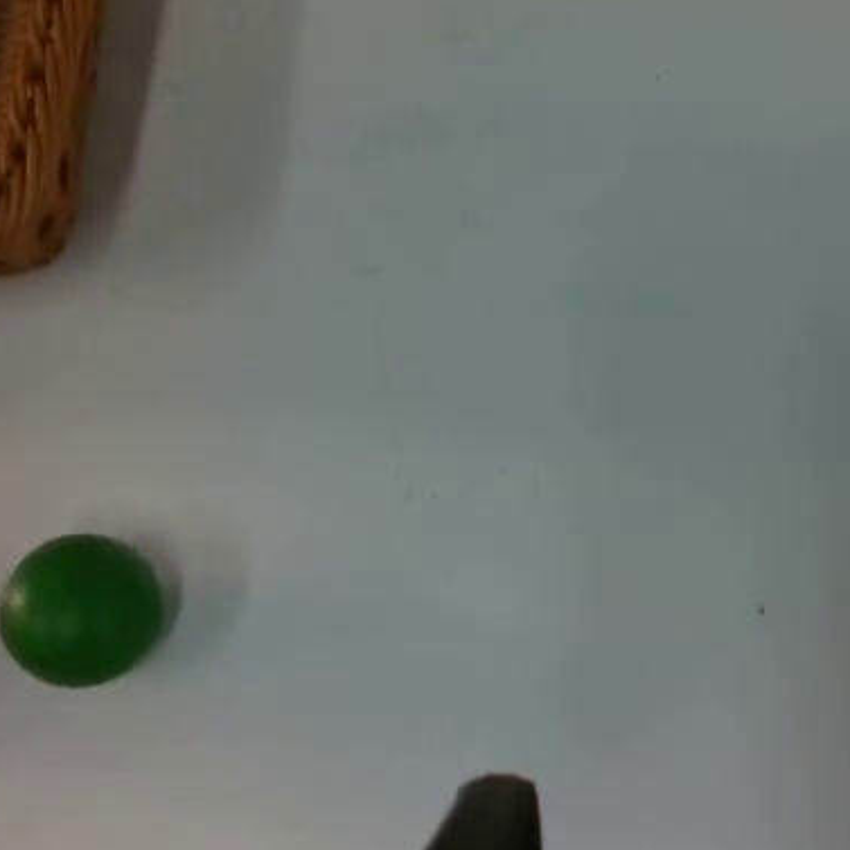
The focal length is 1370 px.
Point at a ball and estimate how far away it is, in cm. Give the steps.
Position in the image: (84, 603)
Endpoints: (23, 667), (137, 553)
Size in pixels = sqrt((137 - 23)^2 + (667 - 553)^2) = 161 px
Physical size: about 4.4 cm
Depth = focal length * physical size / size in pixels = 1370 * 4.4 / 161 = 37.4 cm
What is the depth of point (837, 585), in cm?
40.2
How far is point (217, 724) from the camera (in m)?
0.412
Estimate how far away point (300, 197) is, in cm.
45.5
